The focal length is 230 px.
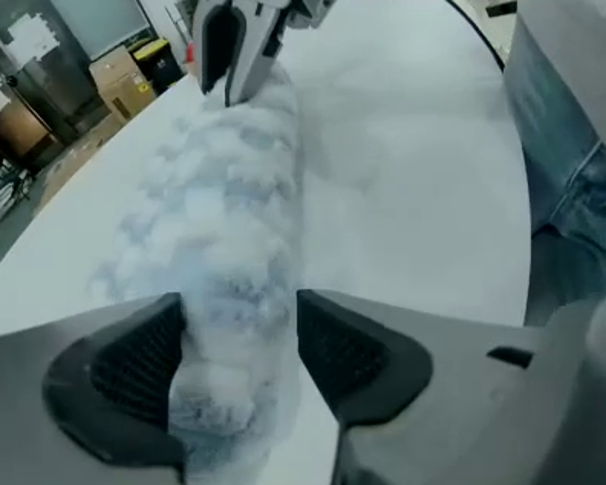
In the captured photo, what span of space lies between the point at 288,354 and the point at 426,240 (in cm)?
12.4

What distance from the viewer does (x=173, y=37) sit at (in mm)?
1739

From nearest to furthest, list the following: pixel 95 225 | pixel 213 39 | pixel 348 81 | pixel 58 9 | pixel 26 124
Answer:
pixel 213 39 → pixel 95 225 → pixel 348 81 → pixel 58 9 → pixel 26 124

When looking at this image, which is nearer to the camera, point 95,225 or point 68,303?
point 68,303

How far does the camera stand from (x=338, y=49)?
1.096 ft

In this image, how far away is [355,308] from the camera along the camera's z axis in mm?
87

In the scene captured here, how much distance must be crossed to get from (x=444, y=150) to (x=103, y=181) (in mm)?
429

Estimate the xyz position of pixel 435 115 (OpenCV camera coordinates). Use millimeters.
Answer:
(157, -130, 230)

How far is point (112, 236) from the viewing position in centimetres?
19.7

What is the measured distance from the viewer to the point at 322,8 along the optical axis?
139mm

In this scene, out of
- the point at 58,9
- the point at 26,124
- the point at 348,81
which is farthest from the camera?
the point at 26,124

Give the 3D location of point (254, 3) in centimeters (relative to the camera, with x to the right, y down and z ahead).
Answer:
(-2.6, -18.1, 11.6)

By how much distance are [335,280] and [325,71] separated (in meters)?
0.316

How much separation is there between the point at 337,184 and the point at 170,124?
0.290 metres

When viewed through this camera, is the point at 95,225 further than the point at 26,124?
No

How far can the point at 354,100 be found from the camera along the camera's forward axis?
25.9 cm

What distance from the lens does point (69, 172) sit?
1576 mm

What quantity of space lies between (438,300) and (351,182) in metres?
0.115

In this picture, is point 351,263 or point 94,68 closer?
point 351,263

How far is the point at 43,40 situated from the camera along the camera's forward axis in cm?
85.8

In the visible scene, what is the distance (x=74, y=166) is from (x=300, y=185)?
286.1 cm

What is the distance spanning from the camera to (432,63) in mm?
278

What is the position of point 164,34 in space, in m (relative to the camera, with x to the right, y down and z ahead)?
(-1.585, -2.504, 1.720)
